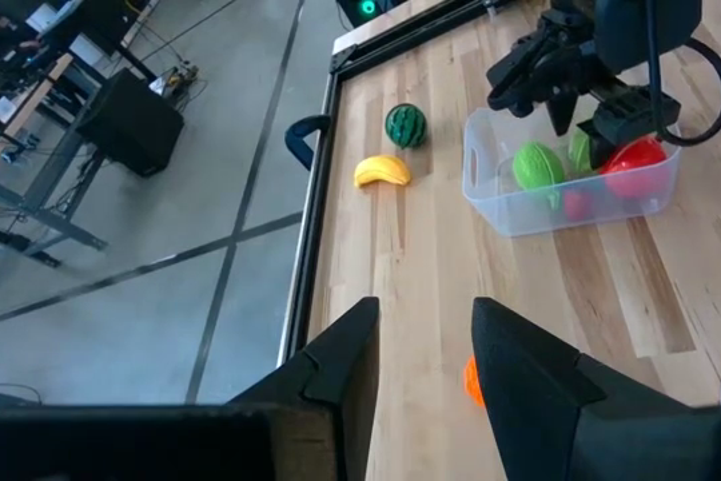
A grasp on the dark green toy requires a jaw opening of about 2.3 in.
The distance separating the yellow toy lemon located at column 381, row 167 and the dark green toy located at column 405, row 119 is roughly 3.0 in.
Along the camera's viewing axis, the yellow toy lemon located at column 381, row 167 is 24.4 in out.
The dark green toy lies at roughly 24.0 in from the camera.
